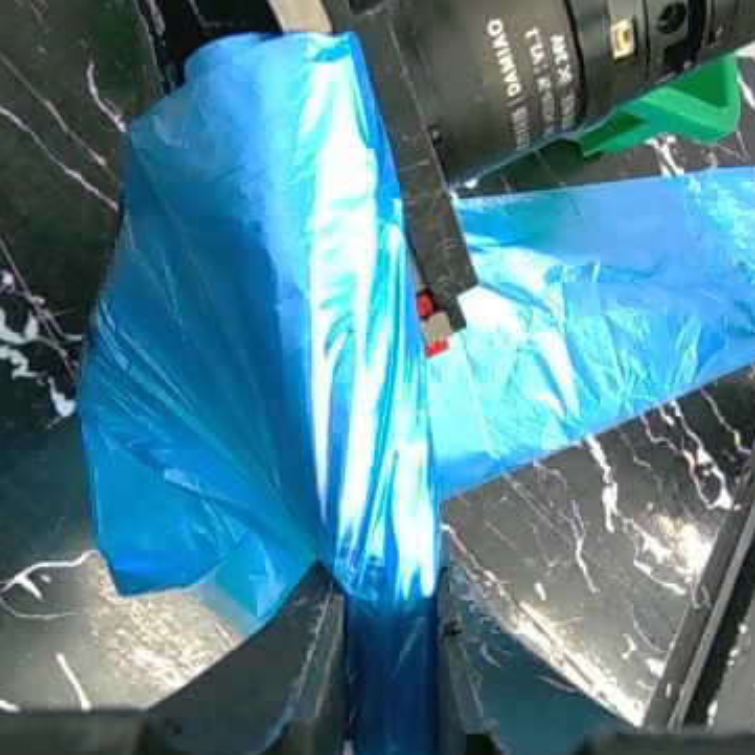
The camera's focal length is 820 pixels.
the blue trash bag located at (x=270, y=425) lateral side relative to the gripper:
Left.
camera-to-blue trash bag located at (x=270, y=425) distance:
5.0 in.
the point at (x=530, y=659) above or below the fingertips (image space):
Below.
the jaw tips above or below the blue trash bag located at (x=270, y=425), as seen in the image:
Below.
